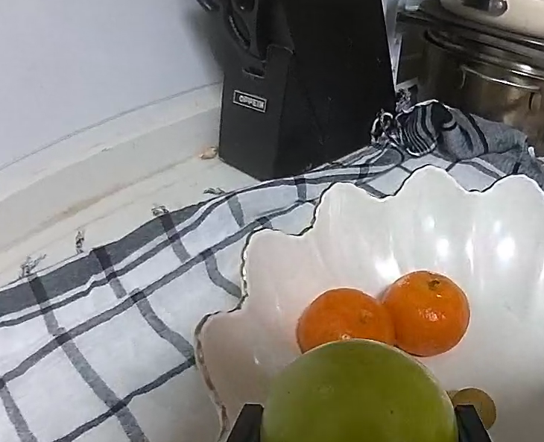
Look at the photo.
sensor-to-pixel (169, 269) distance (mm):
306
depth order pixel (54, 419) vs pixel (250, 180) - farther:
pixel (250, 180)
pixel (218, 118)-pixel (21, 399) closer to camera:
pixel (21, 399)
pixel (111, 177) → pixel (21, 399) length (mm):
221
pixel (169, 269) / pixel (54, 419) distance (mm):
126
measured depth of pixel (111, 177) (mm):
401
